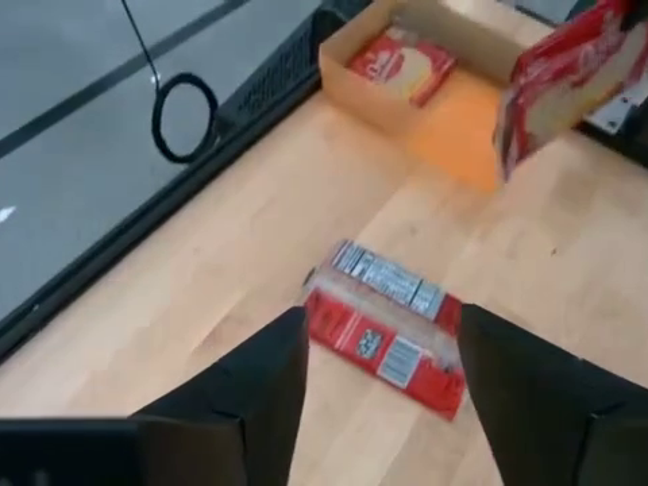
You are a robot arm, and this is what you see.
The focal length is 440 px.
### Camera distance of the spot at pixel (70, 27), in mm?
1805 millimetres

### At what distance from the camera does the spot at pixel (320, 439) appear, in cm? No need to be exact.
35 centimetres

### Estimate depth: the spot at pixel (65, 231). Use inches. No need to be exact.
54 inches

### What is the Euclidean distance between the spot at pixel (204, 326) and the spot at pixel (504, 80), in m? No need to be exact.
0.47 metres

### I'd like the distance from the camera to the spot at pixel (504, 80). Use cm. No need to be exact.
55 centimetres

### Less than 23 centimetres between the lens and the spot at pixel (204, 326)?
No

